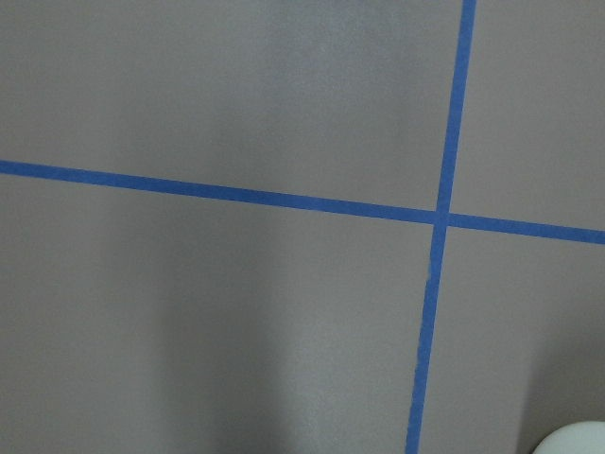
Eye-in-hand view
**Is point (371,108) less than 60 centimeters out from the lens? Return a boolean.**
True

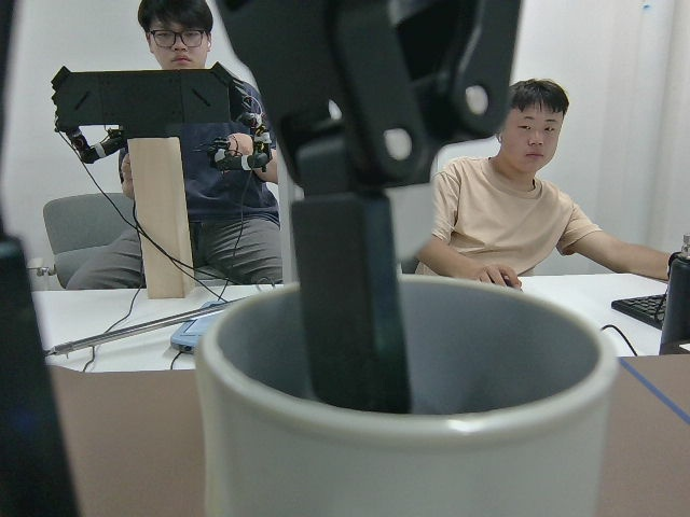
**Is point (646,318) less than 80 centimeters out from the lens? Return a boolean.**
False

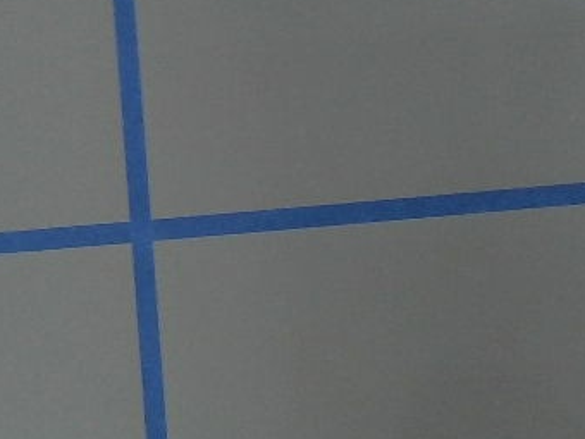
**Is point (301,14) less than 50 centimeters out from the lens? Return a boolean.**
True

